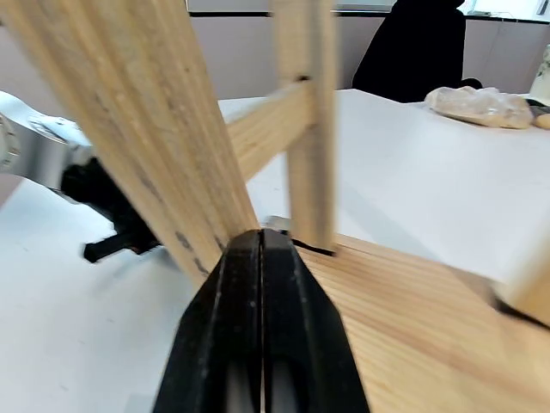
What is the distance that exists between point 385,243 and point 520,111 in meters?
0.535

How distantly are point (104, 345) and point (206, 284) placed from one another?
15.0 cm

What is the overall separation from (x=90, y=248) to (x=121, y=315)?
0.179 feet

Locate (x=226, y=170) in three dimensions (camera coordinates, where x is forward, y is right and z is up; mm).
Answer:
(97, -16, 19)

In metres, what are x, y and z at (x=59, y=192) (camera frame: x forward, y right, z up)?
(0.214, -0.171, 0.024)

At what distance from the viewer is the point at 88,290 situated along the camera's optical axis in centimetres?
20.9

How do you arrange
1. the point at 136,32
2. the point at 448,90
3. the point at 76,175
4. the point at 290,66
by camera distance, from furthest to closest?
the point at 448,90 → the point at 76,175 → the point at 290,66 → the point at 136,32

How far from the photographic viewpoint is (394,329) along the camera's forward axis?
0.169m

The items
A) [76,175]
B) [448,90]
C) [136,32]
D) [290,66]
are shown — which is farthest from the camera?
[448,90]

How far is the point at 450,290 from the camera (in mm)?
193

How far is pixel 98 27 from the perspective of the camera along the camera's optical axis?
0.071 metres

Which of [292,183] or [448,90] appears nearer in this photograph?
[292,183]

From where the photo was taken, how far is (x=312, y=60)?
15.4 centimetres

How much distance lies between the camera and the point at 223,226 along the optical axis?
0.104m

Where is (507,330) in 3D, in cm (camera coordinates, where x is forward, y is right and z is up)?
(16.7, 15.4, -7.0)

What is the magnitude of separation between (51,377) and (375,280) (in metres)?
0.224

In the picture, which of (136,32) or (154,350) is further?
(154,350)

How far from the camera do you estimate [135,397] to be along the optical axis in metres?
0.145

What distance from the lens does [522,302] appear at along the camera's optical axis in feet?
0.565

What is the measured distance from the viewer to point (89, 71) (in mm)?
76

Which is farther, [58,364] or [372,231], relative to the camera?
[372,231]

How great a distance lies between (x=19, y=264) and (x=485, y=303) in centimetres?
38.2

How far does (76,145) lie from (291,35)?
17.8cm
